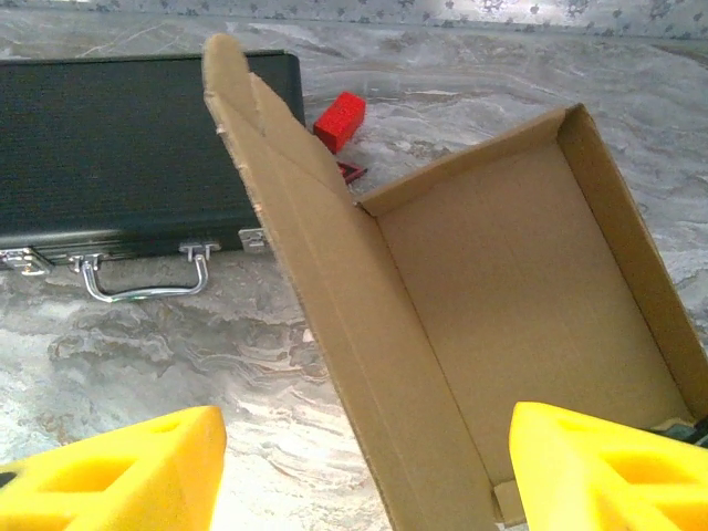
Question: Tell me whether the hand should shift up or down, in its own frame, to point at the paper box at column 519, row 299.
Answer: down

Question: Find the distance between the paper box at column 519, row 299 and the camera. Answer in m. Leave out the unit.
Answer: 0.300

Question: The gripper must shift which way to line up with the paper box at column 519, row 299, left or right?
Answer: right

